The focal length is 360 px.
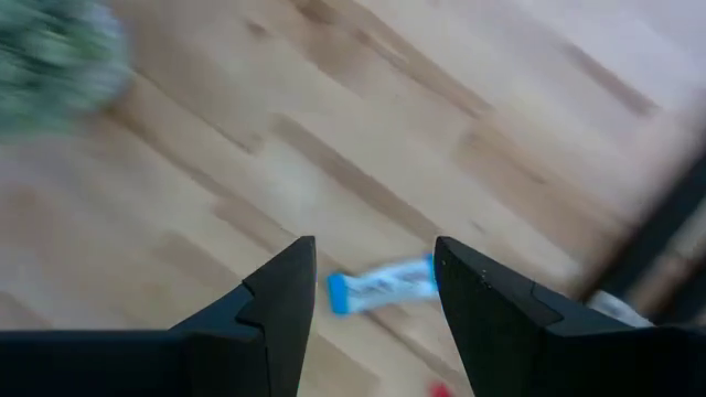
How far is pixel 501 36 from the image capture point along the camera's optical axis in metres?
0.277

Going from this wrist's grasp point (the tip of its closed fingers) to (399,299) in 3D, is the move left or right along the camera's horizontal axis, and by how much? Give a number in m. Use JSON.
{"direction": "right", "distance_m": 0.028}

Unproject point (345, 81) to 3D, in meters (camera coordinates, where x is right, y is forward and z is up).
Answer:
(-0.004, 0.285, 0.091)

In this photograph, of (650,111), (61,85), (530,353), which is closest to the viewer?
(530,353)

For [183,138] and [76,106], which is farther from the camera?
[183,138]

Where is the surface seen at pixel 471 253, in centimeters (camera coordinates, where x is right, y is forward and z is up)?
(3.1, 9.3, -1.4)

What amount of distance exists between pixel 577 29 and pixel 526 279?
282 mm

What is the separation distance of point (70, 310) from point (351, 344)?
244mm

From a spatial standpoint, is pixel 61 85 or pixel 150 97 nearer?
pixel 61 85

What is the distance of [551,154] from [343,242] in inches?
7.03

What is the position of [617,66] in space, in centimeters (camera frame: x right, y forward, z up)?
(20.6, 27.6, 10.1)

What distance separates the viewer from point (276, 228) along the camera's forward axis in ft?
0.969

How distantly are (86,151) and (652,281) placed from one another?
471 millimetres

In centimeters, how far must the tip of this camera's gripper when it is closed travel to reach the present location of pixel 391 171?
18.5

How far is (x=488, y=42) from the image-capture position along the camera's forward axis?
0.278m

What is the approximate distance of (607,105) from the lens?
0.278m

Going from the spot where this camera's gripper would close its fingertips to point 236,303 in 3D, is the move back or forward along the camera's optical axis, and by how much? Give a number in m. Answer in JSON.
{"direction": "back", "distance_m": 0.042}

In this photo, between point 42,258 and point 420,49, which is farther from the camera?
point 42,258

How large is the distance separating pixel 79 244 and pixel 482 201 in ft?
1.107

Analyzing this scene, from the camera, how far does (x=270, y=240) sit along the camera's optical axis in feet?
0.972

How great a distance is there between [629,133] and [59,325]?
0.499 metres

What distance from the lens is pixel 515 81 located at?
0.917 feet

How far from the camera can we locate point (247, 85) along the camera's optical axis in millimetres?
288

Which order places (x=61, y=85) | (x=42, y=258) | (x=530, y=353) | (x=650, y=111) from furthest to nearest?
(x=42, y=258) → (x=650, y=111) → (x=61, y=85) → (x=530, y=353)

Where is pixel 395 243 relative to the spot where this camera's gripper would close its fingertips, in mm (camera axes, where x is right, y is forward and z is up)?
(25, 183, -19)

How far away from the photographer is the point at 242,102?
289 millimetres

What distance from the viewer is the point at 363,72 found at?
283mm
